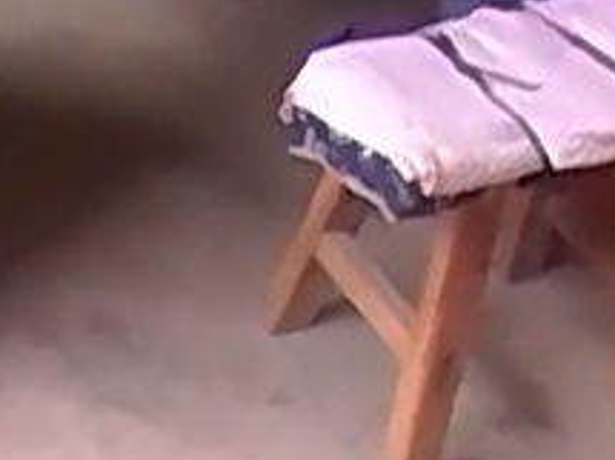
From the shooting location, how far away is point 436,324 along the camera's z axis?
1.439m

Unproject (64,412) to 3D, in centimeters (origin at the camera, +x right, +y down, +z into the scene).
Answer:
(-22.5, 16.9, 151.1)

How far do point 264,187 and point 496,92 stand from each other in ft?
1.252

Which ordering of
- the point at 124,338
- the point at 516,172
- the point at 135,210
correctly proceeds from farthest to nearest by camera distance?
the point at 135,210, the point at 124,338, the point at 516,172

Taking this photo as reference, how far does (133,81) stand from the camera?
2.118 meters

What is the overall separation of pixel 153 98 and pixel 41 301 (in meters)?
0.508

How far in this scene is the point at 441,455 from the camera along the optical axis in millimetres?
1479

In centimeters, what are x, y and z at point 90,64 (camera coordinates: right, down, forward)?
(-29.0, -22.1, 218.1)

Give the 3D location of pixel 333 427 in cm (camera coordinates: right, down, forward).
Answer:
(2.4, 18.2, 151.0)

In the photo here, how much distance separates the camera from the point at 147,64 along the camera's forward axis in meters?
2.159

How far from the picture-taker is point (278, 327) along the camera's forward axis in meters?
1.654

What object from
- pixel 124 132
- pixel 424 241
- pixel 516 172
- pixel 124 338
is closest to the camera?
pixel 516 172

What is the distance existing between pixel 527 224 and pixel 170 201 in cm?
38.6

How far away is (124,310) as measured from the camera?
1626 millimetres

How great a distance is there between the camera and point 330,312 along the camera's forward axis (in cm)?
158.9

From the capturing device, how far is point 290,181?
5.475 feet

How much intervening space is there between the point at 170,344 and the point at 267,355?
0.099 metres

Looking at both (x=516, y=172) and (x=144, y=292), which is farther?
(x=144, y=292)

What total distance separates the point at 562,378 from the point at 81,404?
0.504m

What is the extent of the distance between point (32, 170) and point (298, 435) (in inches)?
21.84

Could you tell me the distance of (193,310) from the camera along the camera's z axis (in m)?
1.640

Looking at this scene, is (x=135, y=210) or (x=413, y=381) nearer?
(x=413, y=381)

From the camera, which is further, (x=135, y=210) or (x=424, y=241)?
(x=135, y=210)
